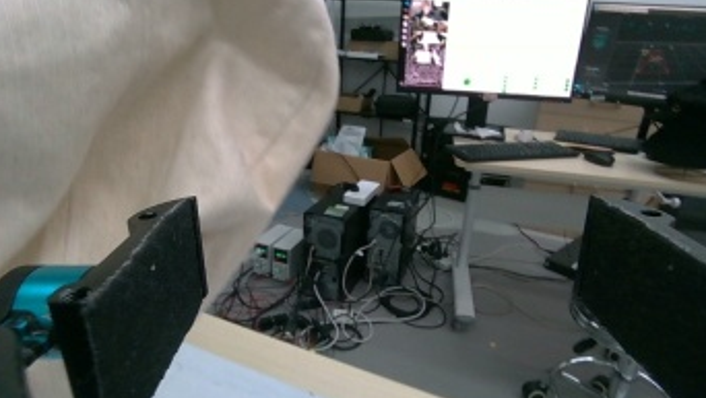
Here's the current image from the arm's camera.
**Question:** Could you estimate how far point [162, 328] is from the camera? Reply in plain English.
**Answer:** Point [162, 328] appears at a camera distance of 8.0 cm.

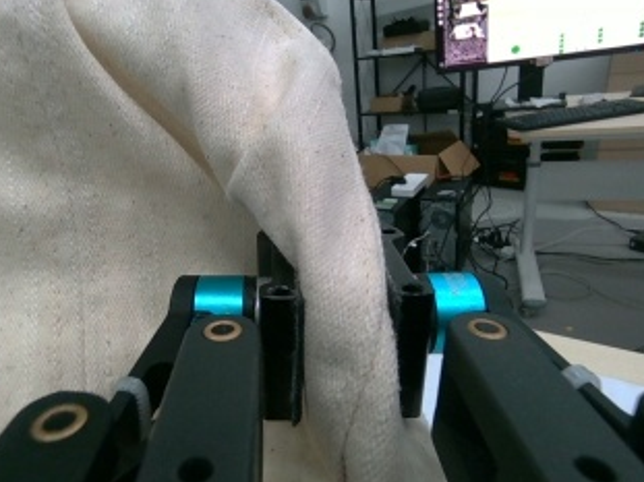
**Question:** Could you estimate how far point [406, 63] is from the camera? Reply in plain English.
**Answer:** Point [406, 63] appears at a camera distance of 328.9 cm.

